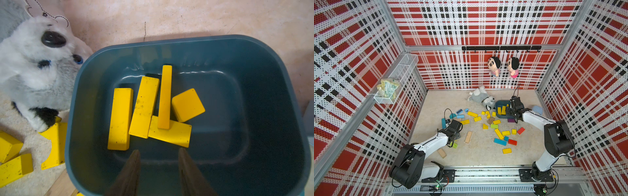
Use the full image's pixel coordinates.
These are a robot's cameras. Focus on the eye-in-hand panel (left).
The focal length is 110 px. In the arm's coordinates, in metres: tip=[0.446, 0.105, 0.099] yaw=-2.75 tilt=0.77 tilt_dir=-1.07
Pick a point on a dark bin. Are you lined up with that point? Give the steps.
Dark bin: pixel (280, 71)
Going straight down, the gripper lands at: (163, 147)
Error right in the image ≈ 0.129 m
Error up in the image ≈ 0.080 m
Image right, in the arm's axes = (cos(yaw), sin(yaw)) = (cos(-2.75), sin(-2.75)) = (-0.924, -0.382)
Image up, in the arm's axes = (-sin(yaw), cos(yaw)) = (0.382, -0.924)
Move = error right × image right + error up × image up = 0.129 × (-0.924, -0.382) + 0.080 × (0.382, -0.924) = (-0.089, -0.123) m
Target = tip + move = (0.446, 0.105) + (-0.089, -0.123) = (0.357, -0.018) m
Length of the move = √((-0.089)² + (-0.123)²) = 0.152 m
Lined up (within 0.02 m)? 0.152 ≥ 0.02, so no
